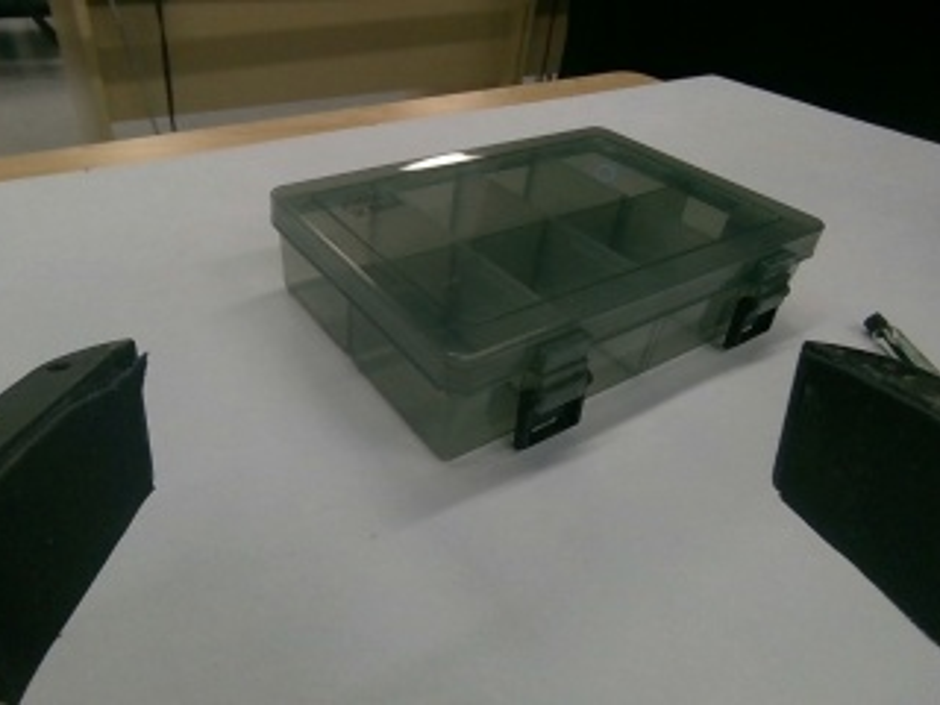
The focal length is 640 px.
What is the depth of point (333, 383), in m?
0.244
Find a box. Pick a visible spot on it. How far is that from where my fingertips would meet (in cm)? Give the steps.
Where the fingertips would meet: pixel (450, 364), depth ≈ 11.2 cm
Box: pixel (624, 262), depth ≈ 24.2 cm
Forward = object depth - fingertip depth = 24.2 - 11.2 = 13.0 cm
Right of the fingertips ≈ 7.8 cm
Down from the fingertips ≈ -3.6 cm
Total distance = √(forward² + right² + down²) = √(13.0² + 7.8² + (-3.6)²) = 15.6 cm
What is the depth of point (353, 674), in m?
0.158
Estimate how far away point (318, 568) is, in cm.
18.1
